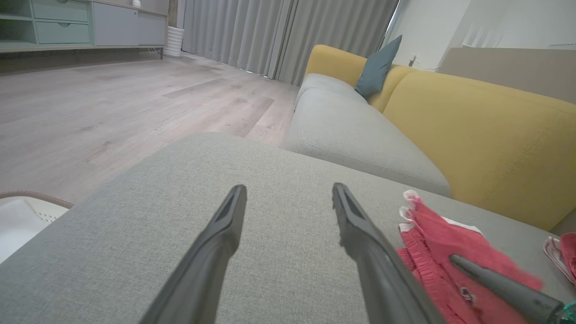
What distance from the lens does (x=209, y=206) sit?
28.7 cm

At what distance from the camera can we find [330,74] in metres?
2.729

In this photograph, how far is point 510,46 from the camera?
4.407 ft

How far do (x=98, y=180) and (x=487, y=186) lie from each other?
4.256ft

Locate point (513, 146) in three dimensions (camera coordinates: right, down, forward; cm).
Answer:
(64.2, -7.1, 60.0)

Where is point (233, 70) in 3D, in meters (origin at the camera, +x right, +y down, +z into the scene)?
(-0.835, -1.545, 3.324)

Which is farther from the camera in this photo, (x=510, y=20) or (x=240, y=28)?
(x=240, y=28)

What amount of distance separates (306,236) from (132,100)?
163.5cm

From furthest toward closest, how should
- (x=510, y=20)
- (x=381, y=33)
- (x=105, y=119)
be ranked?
(x=381, y=33) > (x=510, y=20) > (x=105, y=119)

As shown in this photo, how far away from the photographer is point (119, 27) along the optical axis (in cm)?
188.2

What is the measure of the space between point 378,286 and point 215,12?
4205 mm

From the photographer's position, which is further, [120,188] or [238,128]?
[238,128]

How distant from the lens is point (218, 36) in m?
3.430

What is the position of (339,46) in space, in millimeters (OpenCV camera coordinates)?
(790, -1943, 3359)

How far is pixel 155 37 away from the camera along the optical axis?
2389 millimetres

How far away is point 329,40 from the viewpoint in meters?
3.339

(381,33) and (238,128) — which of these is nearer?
(238,128)

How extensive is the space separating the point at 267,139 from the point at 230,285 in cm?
129.0

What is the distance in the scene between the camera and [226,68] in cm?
328.5

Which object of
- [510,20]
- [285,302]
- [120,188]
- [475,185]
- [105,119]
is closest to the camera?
[285,302]

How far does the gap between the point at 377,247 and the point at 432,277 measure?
210 mm

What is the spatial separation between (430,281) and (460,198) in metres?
0.666

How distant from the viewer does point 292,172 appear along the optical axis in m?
0.413
